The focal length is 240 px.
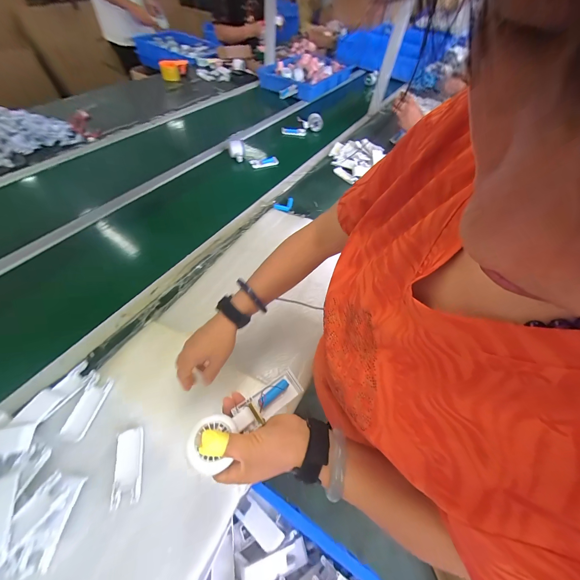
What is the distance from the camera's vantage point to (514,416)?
145 mm

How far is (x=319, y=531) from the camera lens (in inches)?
18.01

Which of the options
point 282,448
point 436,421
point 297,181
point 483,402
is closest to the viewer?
point 483,402

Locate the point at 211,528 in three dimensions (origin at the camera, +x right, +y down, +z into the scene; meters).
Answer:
(-0.120, 0.366, 0.374)

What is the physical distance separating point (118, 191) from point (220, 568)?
145.4cm

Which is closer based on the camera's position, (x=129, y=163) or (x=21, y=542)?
(x=21, y=542)

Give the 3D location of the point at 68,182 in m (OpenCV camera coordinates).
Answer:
(-0.875, -0.424, 0.965)

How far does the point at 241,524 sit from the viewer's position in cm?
46.3

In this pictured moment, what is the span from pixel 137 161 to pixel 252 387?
1195 mm

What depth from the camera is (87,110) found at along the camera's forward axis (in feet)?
3.47

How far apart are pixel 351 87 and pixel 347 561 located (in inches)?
88.13

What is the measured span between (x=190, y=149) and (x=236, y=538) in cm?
156.5

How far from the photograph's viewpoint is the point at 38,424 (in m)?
0.41

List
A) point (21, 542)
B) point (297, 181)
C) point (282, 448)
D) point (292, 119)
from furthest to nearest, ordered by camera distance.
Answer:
point (292, 119), point (297, 181), point (21, 542), point (282, 448)

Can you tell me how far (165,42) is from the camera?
1.62 m

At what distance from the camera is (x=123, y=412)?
431 millimetres

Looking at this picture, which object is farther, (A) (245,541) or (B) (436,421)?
(A) (245,541)

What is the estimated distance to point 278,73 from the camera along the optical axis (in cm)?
134.0

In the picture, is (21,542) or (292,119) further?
(292,119)

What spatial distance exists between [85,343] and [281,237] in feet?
1.73

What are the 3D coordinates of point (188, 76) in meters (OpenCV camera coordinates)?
(-0.569, -1.200, 1.370)

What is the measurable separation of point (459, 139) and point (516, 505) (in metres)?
0.27

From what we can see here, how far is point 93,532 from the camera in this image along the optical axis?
1.167 feet
